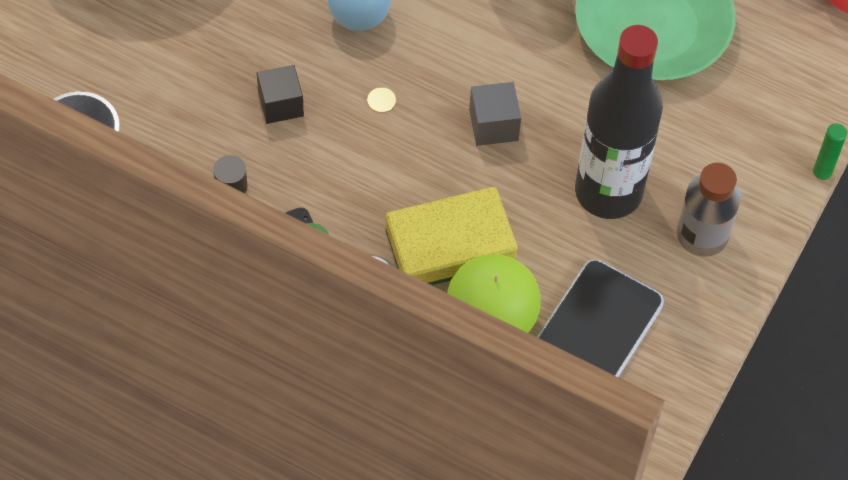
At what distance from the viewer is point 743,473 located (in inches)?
105.74

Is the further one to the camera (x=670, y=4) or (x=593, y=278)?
(x=670, y=4)

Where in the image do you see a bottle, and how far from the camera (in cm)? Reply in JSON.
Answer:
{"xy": [709, 210], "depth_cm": 181.8}

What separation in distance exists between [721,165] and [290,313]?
2.066 feet

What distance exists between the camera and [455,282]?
179.8 cm

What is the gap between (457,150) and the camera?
1924 mm

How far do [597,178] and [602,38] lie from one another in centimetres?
18.2

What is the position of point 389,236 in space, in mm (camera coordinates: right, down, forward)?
(-29, -3, 1867)

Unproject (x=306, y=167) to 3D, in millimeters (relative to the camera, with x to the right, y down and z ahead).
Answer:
(-102, -63, 1912)

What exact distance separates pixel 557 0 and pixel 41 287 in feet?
2.326

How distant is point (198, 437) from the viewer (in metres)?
1.542

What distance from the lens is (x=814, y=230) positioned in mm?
2853

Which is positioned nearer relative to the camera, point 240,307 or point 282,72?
point 240,307

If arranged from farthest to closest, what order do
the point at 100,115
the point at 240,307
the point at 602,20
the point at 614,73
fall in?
1. the point at 602,20
2. the point at 100,115
3. the point at 614,73
4. the point at 240,307

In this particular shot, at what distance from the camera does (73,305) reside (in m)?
1.455

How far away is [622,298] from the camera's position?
1.849m

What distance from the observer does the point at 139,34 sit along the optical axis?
6.476ft

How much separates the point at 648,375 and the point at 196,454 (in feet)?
1.419

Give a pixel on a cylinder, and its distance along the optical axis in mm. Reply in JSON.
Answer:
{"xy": [830, 151], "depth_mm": 1877}
